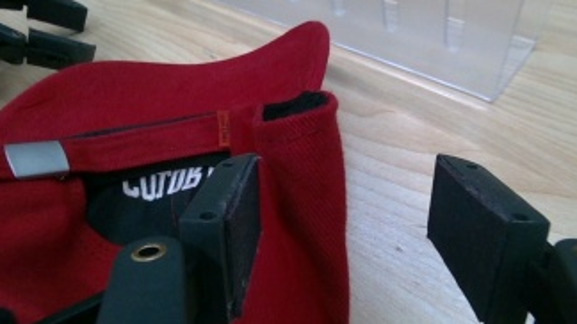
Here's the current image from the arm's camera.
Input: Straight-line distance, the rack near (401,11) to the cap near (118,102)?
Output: Looks like 0.173 m.
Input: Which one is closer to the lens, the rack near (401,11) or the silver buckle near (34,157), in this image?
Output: The silver buckle.
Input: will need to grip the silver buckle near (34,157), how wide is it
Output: That'd be about 0.015 m.
